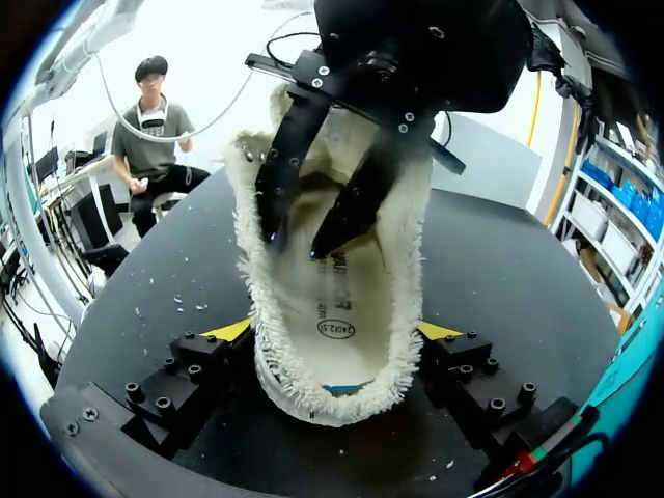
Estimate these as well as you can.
the surface at (494, 333) z distance from camera (cm): 12.2
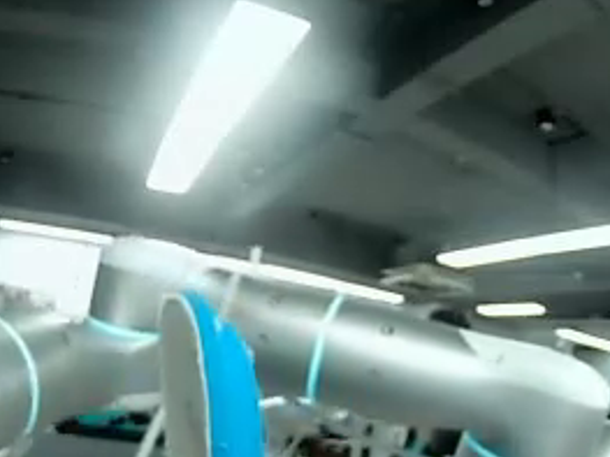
the surface at (284, 251) z distance from camera (cm): 515.1
